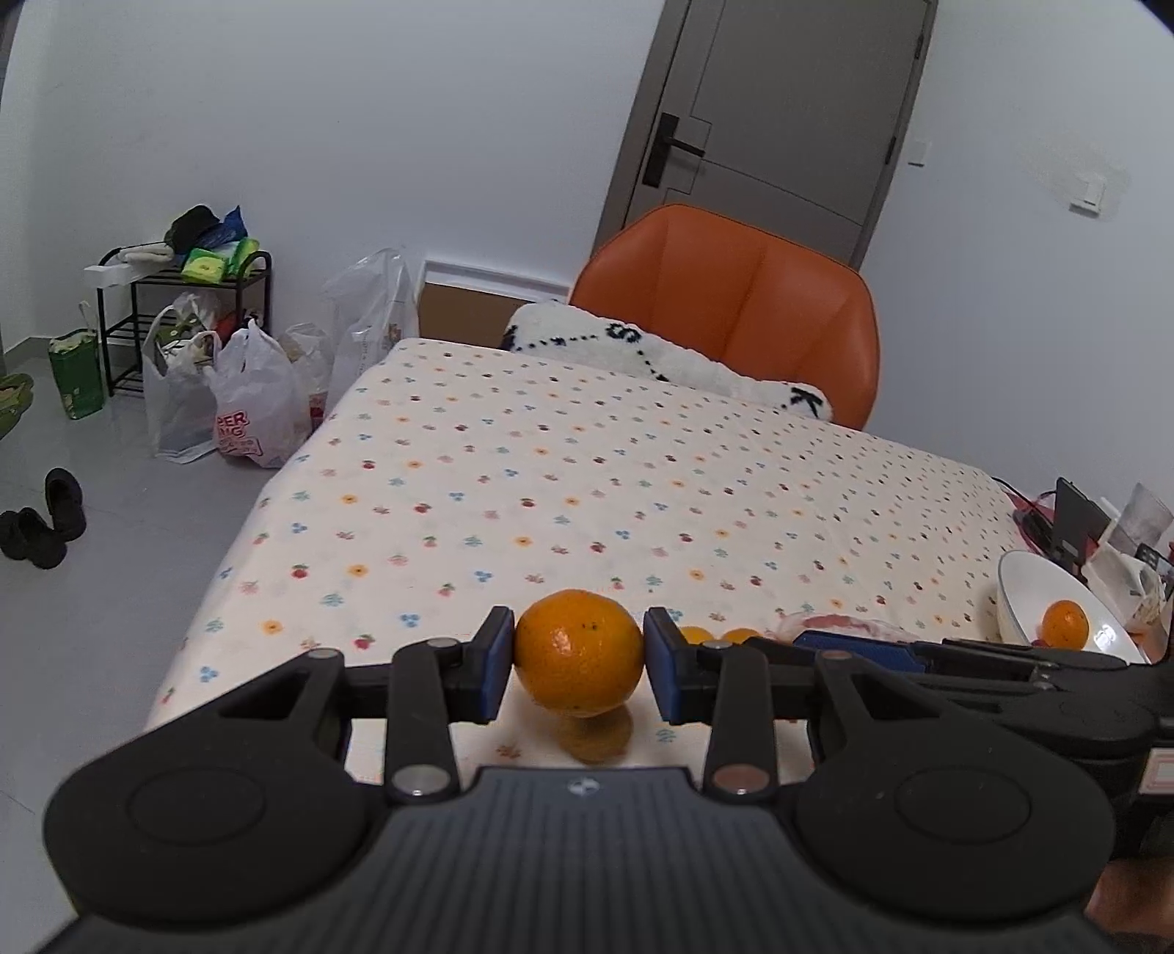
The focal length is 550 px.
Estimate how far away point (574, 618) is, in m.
0.143
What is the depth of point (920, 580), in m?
0.326
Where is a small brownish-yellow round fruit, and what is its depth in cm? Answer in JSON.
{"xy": [577, 643], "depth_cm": 13.7}
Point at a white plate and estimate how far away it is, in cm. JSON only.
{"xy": [1033, 581], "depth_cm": 31.6}
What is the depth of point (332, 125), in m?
1.224
